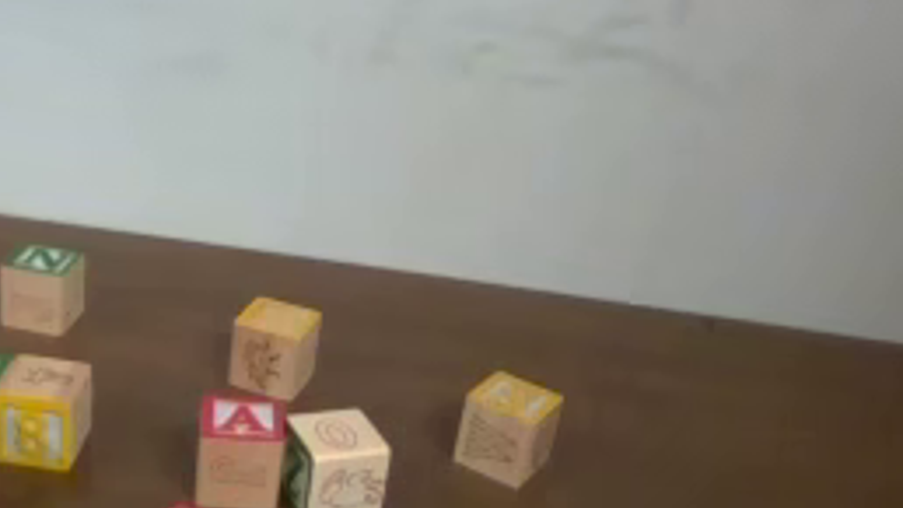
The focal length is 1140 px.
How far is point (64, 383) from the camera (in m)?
0.425
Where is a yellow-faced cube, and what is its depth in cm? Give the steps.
Pixel: (509, 432)
Endpoints: (489, 474), (525, 383)
Size in pixels = √((525 − 489)² + (474 − 383)²) = 98 px
Real size ≈ 3.9 cm
Depth = focal length × real size / size in pixels = 1140 × 3.9 / 98 = 45.4 cm
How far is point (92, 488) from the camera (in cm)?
42.3
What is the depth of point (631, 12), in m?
0.552
